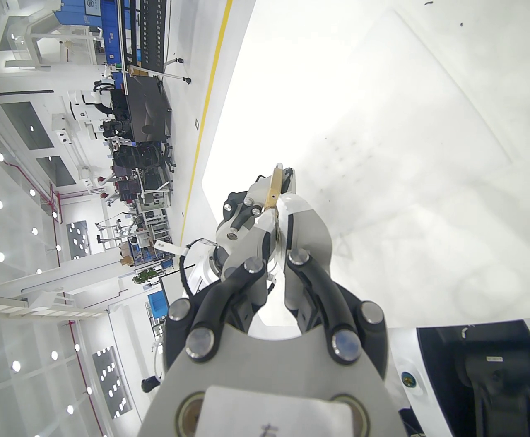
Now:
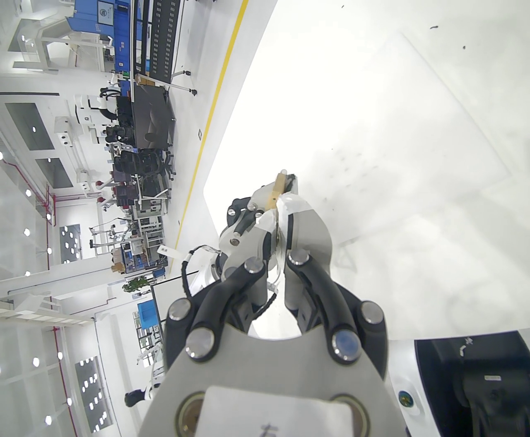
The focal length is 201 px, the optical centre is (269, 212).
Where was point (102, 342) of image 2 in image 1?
[117, 333]
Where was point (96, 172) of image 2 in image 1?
[97, 168]
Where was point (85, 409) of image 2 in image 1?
[104, 397]
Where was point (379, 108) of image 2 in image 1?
[373, 93]
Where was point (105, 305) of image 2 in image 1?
[118, 297]
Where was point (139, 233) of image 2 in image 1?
[144, 226]
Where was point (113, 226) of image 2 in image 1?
[119, 220]
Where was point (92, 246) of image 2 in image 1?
[99, 241]
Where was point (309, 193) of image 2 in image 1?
[305, 185]
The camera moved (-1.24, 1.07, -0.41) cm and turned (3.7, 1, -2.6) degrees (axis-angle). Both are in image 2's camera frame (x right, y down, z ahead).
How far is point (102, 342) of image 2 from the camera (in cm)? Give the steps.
In image 1: (117, 333)
Lens distortion: too large to triangulate
Estimated depth: about 508.1 cm
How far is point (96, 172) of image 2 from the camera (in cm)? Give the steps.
In image 1: (97, 168)
Lens distortion: too large to triangulate
Estimated depth: about 556.5 cm
